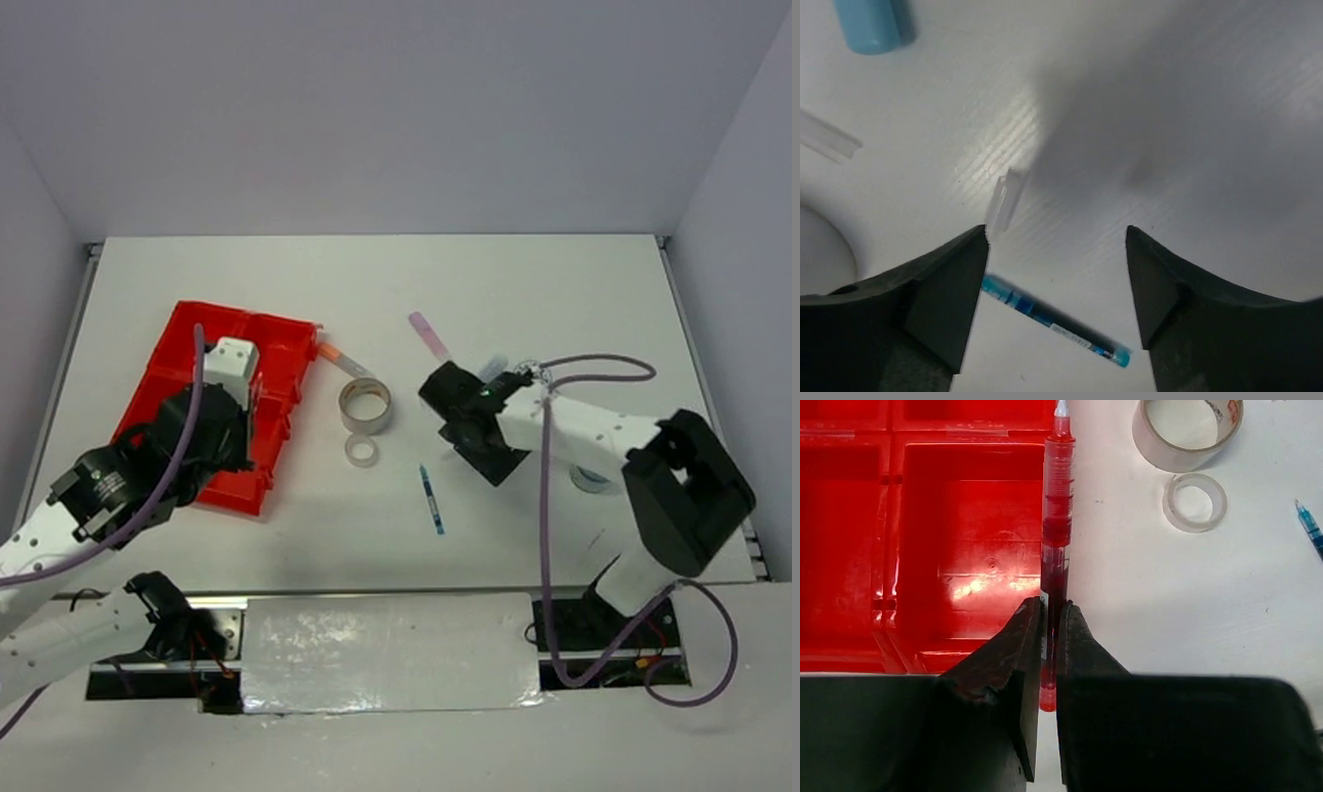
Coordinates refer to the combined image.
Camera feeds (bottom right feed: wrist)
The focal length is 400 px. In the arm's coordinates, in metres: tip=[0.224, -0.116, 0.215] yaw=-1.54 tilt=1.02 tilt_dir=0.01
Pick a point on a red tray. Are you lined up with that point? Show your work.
Red tray: at (894, 429)
Spot straight below the gripper: (1055, 617)
Offset right in the picture ~ -0.117 m
Offset up in the picture ~ 0.132 m
Picture right, in the arm's axes = (cos(yaw), sin(yaw)) = (cos(-1.54), sin(-1.54)) = (0.031, -1.000)
Picture up, in the arm's axes = (-sin(yaw), cos(yaw)) = (1.000, 0.031)
Move = offset right * picture right + offset up * picture up = -0.117 * (0.031, -1.000) + 0.132 * (1.000, 0.031) = (0.128, 0.121) m
Goal = tip + move = (0.224, -0.116) + (0.128, 0.121) = (0.352, 0.005) m
Length of the move = sqrt(0.128**2 + 0.121**2) = 0.176 m
Lined up (within 0.02 m)? 0.176 >= 0.02, so no
